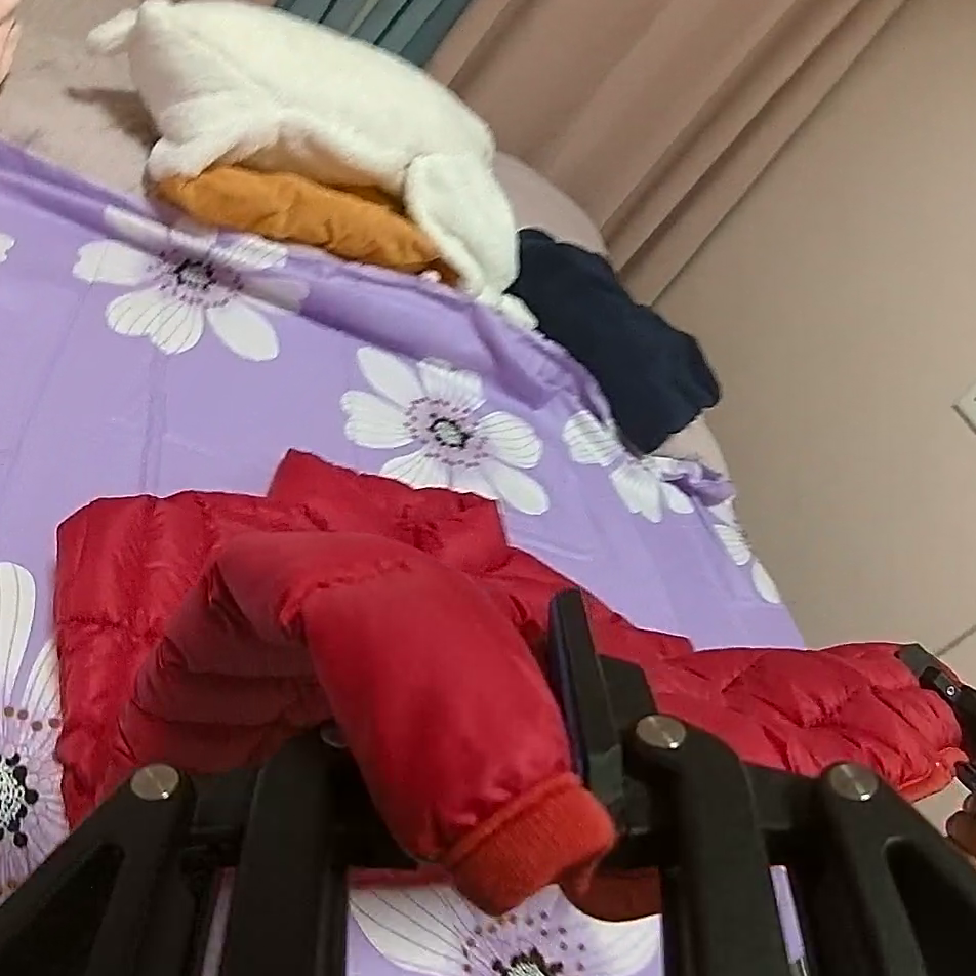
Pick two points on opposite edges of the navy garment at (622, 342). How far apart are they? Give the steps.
Real size ~ 33.1 cm
Edges: (532, 228), (687, 424)
Size in the image = sqrt((687 - 532)**2 + (424 - 228)**2) = 250 px
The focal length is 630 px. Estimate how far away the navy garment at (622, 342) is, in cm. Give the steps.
Distance from the camera = focal length * real size / size in the image = 630 * 33.1 / 250 = 83.4 cm
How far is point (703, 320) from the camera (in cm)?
163.0
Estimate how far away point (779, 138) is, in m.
1.457
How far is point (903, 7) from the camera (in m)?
1.214
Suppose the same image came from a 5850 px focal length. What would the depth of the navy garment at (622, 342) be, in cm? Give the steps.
Distance from the camera = focal length * real size / size in the image = 5850 * 33.1 / 250 = 774.5 cm
